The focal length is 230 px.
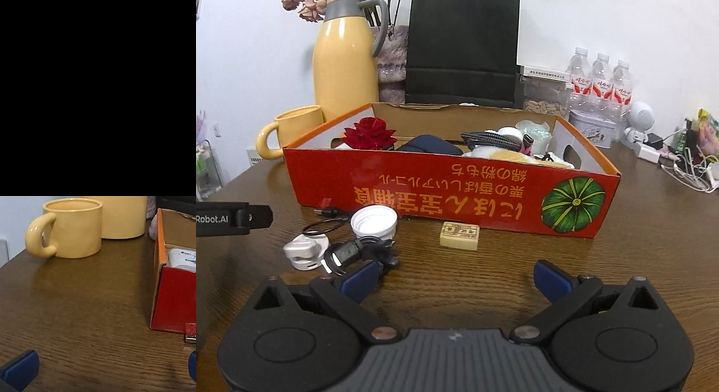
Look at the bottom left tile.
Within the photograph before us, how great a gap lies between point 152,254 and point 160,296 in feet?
0.63

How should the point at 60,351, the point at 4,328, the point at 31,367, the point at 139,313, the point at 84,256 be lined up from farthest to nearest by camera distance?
the point at 84,256
the point at 139,313
the point at 4,328
the point at 60,351
the point at 31,367

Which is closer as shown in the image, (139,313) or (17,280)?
(139,313)

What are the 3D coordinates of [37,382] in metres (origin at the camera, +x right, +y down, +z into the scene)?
(-0.049, 0.070, 0.171)

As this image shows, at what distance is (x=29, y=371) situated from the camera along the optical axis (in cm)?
12.6

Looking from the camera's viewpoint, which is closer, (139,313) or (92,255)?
(139,313)

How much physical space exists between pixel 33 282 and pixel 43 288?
21 mm

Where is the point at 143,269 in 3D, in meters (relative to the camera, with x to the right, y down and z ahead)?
(0.066, -0.035, 0.329)

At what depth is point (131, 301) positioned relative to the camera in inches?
10.41

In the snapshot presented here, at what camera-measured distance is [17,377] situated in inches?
4.39

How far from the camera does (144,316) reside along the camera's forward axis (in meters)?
0.24

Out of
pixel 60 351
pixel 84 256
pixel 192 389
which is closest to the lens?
pixel 192 389

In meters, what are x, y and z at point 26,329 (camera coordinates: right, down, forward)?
(-0.072, 0.035, 0.222)

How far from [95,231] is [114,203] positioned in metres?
0.08

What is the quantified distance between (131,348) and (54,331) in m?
0.07

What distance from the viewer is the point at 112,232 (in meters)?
0.41

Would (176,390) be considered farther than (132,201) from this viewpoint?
No

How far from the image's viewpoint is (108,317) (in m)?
0.24

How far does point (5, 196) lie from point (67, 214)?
0.58 metres

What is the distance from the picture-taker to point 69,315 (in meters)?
0.24

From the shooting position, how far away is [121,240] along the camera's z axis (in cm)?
42.2

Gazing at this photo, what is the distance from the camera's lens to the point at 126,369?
0.18 m

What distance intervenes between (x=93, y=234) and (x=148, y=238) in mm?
140
